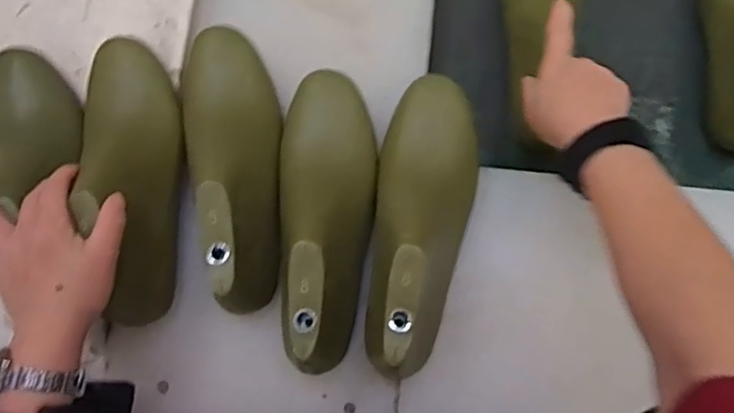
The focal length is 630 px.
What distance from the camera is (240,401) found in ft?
1.69

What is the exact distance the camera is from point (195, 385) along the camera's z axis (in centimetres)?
51.6

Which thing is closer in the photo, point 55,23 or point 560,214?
point 560,214

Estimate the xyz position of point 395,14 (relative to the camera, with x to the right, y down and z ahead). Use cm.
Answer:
(2.7, -18.4, 60.2)

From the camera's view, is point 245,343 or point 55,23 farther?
point 55,23

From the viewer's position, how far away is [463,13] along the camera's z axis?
64.6 cm

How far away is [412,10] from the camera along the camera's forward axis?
60.4cm

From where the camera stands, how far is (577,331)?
0.50 m

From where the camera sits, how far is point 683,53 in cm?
62.0

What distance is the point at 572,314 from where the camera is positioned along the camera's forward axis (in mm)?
504

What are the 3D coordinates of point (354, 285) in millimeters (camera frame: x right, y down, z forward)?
(-10, 64, 503)

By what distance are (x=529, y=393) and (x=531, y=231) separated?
0.13 meters

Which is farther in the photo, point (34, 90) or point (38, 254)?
point (34, 90)

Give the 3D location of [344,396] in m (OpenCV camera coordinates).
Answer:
(-0.018, 0.155, 0.512)

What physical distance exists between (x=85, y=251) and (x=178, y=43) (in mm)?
240

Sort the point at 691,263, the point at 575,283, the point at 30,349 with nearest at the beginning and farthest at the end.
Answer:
the point at 691,263 → the point at 30,349 → the point at 575,283

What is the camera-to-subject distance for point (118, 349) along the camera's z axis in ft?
1.73

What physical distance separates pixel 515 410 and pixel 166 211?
32.8 cm

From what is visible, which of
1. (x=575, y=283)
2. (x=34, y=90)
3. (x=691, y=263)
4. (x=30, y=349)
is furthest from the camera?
(x=34, y=90)

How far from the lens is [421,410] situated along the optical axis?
1.654 feet

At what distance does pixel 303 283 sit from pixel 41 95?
32.1cm

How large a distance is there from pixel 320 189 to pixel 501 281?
0.574ft
